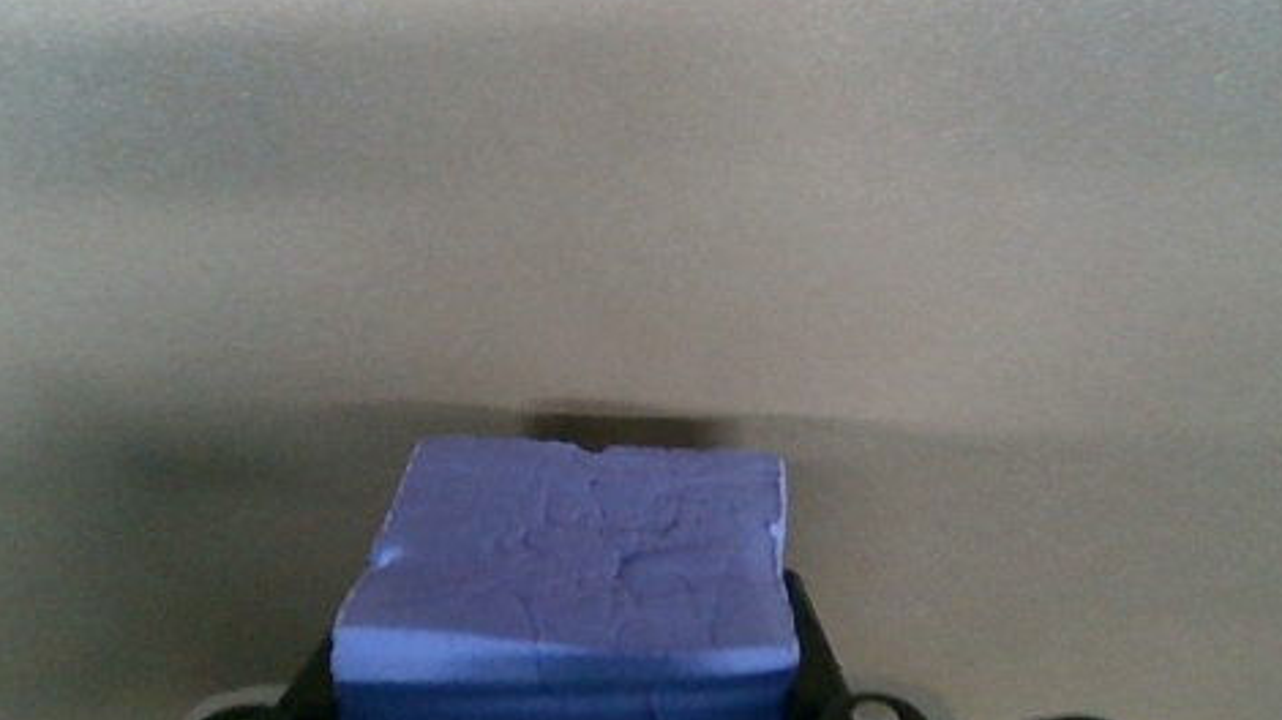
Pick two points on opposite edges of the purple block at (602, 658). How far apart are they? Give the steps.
Actual size ≈ 5.3 cm
Opposite edges: (334, 658), (797, 658)
Size in pixels = 797 − 334 = 463 px
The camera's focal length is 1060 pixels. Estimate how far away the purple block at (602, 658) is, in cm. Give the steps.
Depth = focal length × actual size ÷ size in pixels = 1060 × 5.3 ÷ 463 = 12.1 cm
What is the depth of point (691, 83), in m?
0.179
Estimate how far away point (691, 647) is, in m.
0.121
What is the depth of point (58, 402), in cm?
20.1
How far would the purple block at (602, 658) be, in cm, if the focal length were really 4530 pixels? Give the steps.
Depth = focal length × actual size ÷ size in pixels = 4530 × 5.3 ÷ 463 = 51.9 cm
